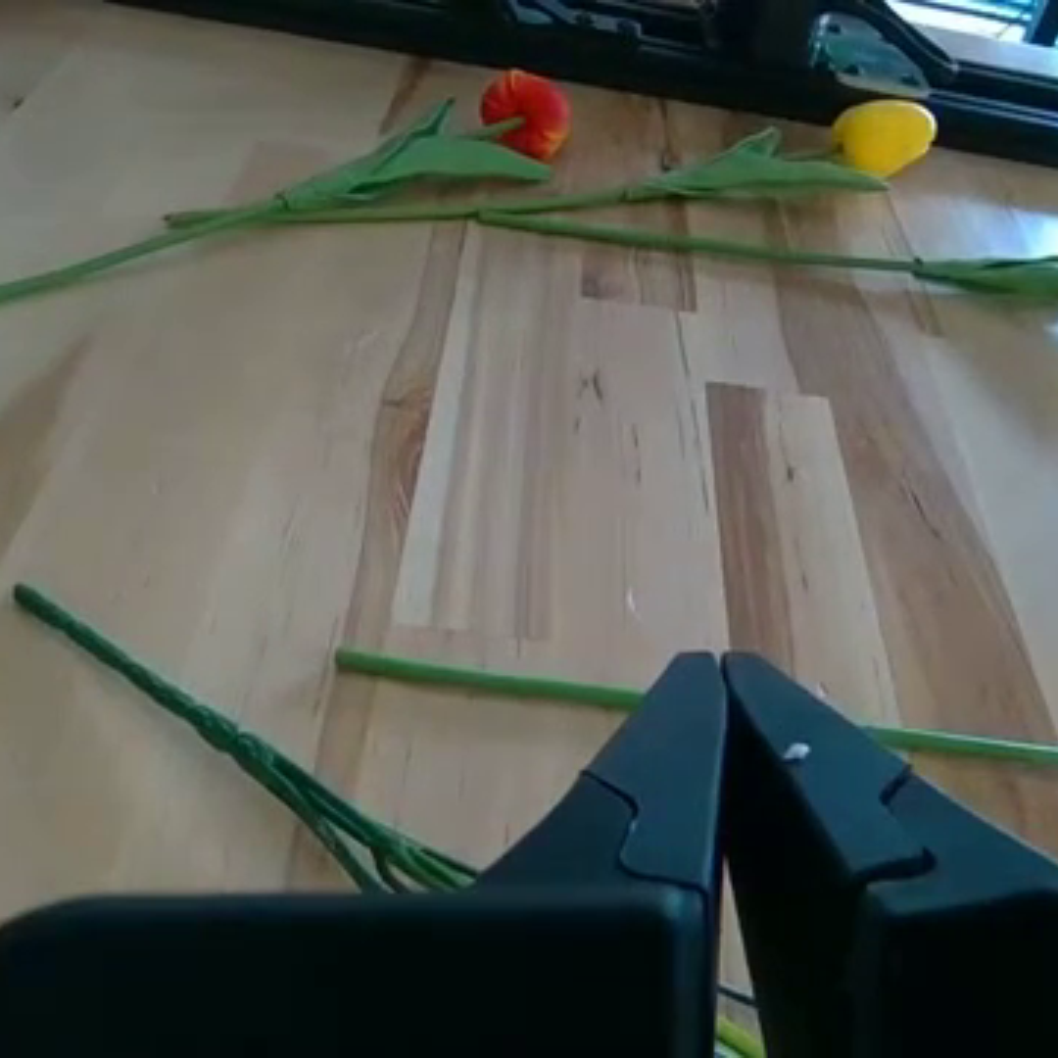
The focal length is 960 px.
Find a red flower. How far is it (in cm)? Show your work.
Pixel: (524, 98)
Edges: (485, 91), (566, 132)
Apparent size = √((566 − 485)² + (132 − 91)²) = 91 px
Actual size ≈ 3.7 cm
Distance from the camera = focal length × actual size / apparent size = 960 × 3.7 / 91 = 39.0 cm
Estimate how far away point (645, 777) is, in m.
0.074
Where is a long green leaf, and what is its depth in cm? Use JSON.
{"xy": [742, 174], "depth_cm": 41.7}
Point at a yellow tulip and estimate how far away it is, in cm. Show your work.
Pixel: (886, 130)
Edges: (840, 157), (929, 112)
Apparent size = √((929 − 840)² + (157 − 112)²) = 100 px
Actual size ≈ 4.5 cm
Distance from the camera = focal length × actual size / apparent size = 960 × 4.5 / 100 = 43.2 cm
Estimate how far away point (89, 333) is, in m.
0.287
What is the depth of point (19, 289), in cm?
29.3
